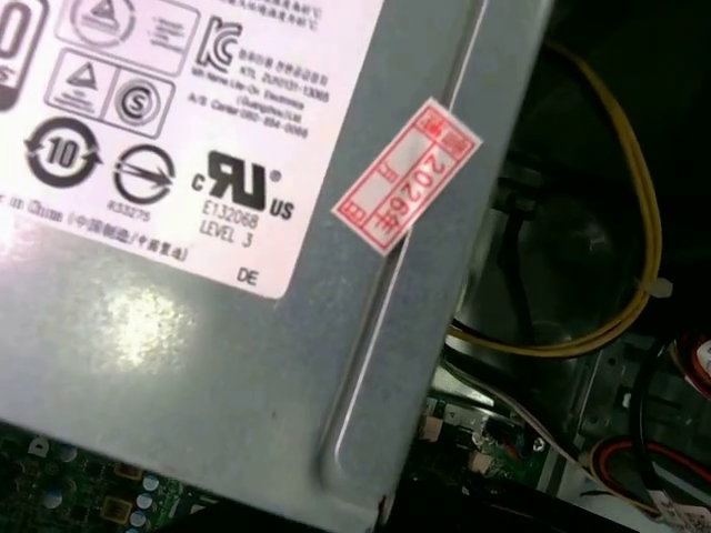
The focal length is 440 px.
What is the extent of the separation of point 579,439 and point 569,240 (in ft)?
0.29

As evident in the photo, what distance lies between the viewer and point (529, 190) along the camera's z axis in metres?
0.20

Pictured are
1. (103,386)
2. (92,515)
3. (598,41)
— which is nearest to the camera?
(103,386)

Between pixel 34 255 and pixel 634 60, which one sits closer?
pixel 34 255

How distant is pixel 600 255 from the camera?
0.651 feet

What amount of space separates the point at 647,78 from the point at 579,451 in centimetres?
13.6

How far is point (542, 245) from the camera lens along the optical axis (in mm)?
198

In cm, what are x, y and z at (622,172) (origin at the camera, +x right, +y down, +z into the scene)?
(10.9, -4.0, 17.7)

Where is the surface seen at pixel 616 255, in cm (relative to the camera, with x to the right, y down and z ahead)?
(11.9, -0.8, 19.8)

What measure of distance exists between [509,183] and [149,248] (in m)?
0.18

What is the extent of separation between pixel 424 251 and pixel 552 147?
15.7 centimetres

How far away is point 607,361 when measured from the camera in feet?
0.63

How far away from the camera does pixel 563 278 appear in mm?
198

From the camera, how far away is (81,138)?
0.04 meters

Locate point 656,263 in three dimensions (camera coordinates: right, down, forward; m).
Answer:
(0.081, -0.002, 0.117)

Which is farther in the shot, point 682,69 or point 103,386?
point 682,69

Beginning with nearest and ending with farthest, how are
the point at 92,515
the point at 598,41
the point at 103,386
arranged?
the point at 103,386 < the point at 598,41 < the point at 92,515

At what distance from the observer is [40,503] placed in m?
0.18

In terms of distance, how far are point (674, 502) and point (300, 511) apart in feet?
0.40

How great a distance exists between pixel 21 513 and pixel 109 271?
0.20 m

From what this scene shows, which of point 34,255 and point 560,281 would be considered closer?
point 34,255

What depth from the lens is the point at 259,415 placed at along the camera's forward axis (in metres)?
0.04

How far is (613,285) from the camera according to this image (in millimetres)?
196
